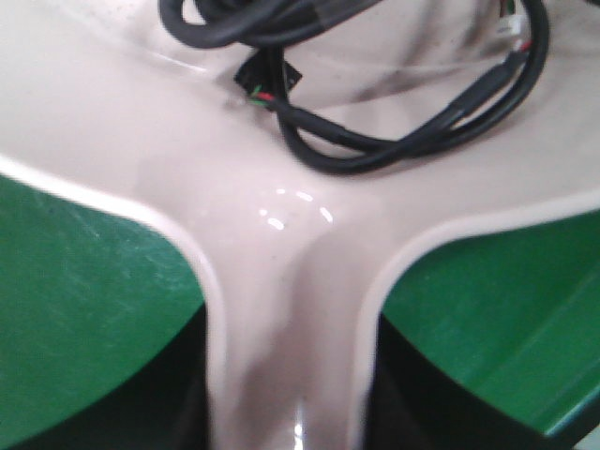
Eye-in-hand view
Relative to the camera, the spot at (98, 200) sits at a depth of 8.5 cm.
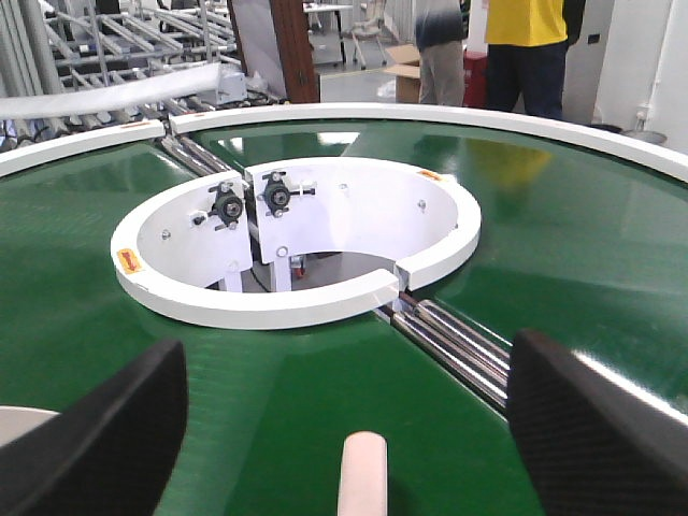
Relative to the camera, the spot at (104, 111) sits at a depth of 181.9 cm.
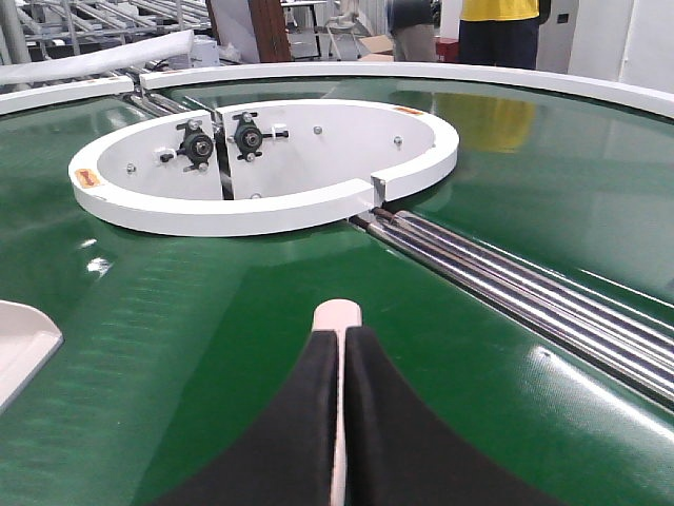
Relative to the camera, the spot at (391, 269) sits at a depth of 57.4 cm.
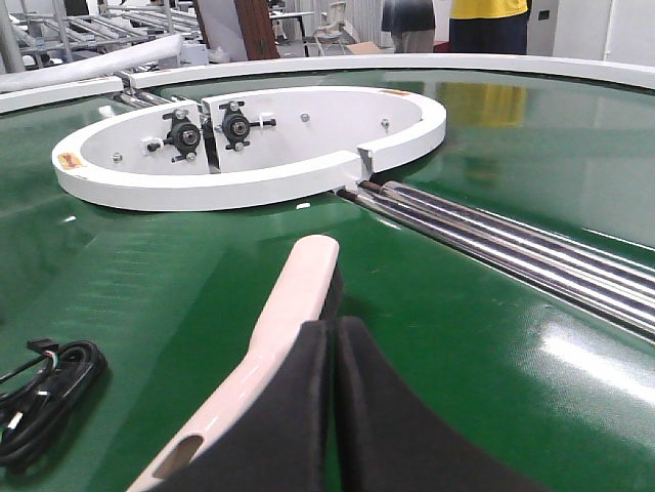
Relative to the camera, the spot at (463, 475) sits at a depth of 6.1 cm.
